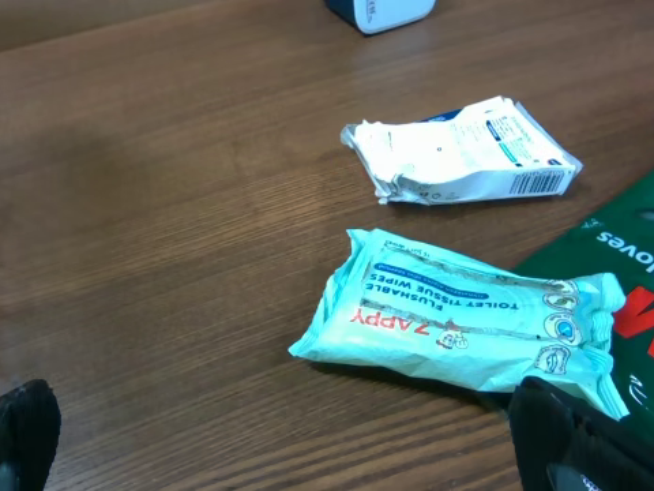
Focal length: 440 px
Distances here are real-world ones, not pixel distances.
Between pixel (592,349) and pixel (53,314), the distance is 25.8cm.
The distance between the camera and pixel (115,291) comes out to 24.1cm.
In camera coordinates, pixel (638,426) has a depth of 17.8cm.
The depth offset of pixel (180,143) relative to pixel (53,314) is 9.7cm.
